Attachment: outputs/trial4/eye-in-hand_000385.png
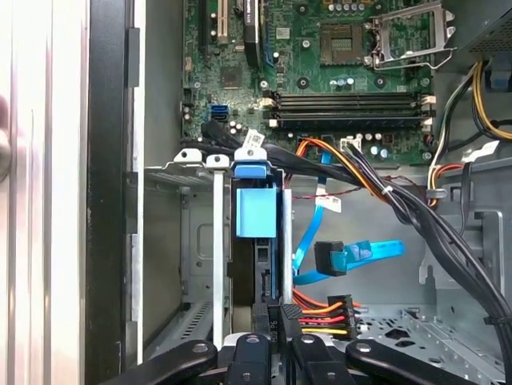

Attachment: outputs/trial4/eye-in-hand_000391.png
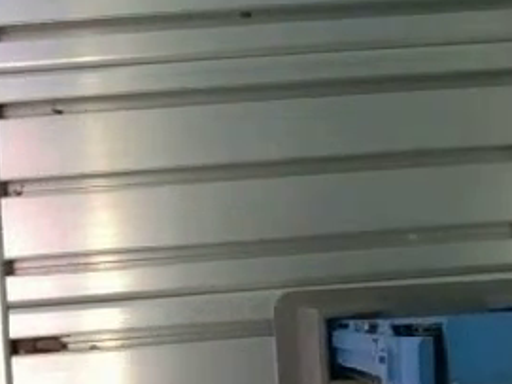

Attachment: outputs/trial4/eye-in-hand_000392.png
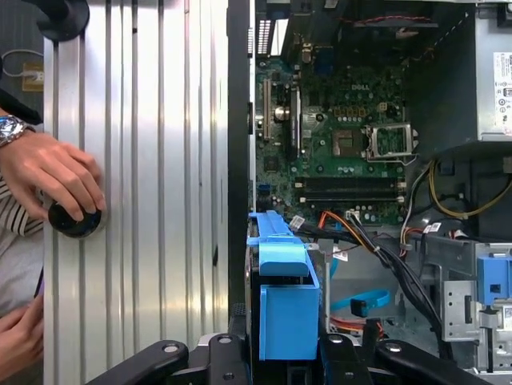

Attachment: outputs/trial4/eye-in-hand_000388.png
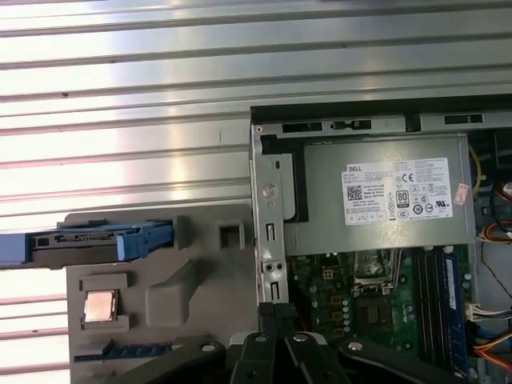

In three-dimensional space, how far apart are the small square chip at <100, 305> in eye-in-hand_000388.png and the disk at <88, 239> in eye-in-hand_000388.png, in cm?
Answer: 17.2 cm
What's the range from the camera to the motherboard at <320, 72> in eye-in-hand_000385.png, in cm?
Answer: It's roughly 31.2 cm from the lens.
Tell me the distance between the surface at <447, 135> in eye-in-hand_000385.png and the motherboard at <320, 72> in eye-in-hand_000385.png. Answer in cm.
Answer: My estimate is 13.5 cm.
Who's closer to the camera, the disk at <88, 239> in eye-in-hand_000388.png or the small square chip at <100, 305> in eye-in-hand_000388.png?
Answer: It's the disk.
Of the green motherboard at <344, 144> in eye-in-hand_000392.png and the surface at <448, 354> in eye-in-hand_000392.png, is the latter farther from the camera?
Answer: no
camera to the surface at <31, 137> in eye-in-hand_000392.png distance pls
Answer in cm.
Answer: Its depth is about 44.0 cm.
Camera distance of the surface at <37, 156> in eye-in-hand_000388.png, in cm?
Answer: Approximately 37.7 cm.
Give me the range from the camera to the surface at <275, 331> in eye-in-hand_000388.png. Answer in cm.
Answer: 13.0 cm from the camera.
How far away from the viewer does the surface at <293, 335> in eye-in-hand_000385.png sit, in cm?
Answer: That's 12.1 cm.
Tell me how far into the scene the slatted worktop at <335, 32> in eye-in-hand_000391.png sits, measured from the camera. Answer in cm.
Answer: The camera is 40.3 cm from the slatted worktop at <335, 32> in eye-in-hand_000391.png.
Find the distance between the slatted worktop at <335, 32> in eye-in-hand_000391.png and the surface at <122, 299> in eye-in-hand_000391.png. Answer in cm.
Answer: approx 17.6 cm
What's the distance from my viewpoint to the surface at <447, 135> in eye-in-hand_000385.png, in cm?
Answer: About 29.9 cm from the camera.
